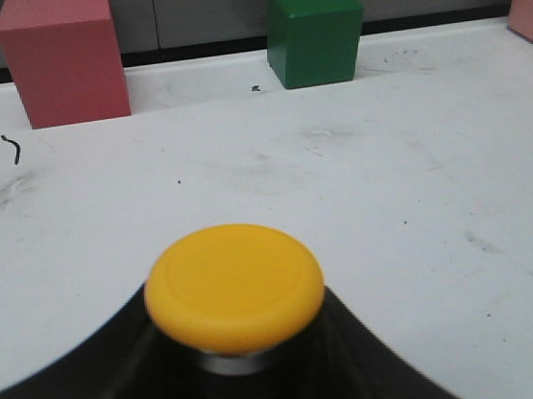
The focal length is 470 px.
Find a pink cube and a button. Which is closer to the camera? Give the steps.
Pink cube: at (59, 43), depth ≈ 25.7 cm
Button: at (235, 288), depth ≈ 9.7 cm
Comparison: 9.7 < 25.7
Closer to the camera: button
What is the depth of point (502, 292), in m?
0.19
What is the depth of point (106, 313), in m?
0.18
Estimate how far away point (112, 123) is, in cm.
29.0
